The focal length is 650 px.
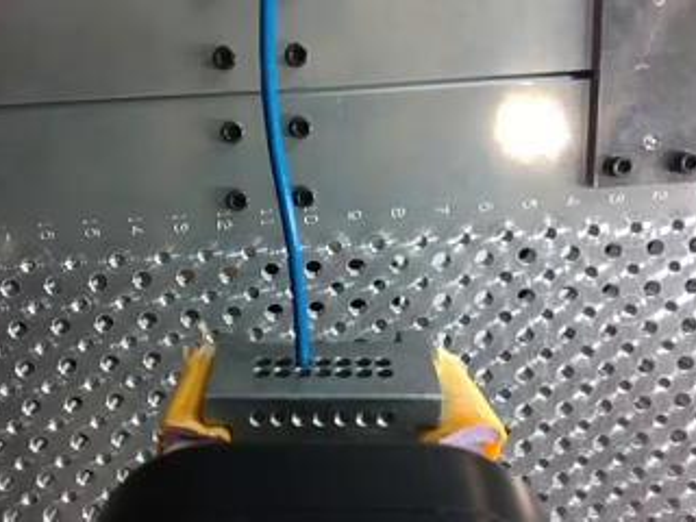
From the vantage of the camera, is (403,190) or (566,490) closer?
(403,190)

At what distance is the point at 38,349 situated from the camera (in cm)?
30.4

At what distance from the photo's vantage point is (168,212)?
0.963 ft

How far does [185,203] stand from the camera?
0.962 ft

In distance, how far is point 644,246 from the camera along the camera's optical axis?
0.317 m

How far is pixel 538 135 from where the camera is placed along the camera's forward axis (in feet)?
0.985

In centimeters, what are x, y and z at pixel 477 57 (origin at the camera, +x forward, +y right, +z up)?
(29.0, 5.6, 8.8)

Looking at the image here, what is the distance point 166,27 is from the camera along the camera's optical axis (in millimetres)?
276

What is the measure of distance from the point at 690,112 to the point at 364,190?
0.480 ft

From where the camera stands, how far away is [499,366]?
325 mm

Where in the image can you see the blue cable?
[281, 164]

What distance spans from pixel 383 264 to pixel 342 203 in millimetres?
35

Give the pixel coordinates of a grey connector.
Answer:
(322, 383)

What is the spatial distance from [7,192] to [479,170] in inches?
8.32

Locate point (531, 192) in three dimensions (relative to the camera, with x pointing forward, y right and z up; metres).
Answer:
(0.306, 0.084, 0.031)

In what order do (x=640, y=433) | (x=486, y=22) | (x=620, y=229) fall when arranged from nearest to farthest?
(x=486, y=22) < (x=620, y=229) < (x=640, y=433)

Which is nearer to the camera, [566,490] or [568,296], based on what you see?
[568,296]

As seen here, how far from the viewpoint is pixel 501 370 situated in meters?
0.325

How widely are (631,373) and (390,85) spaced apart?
0.604ft
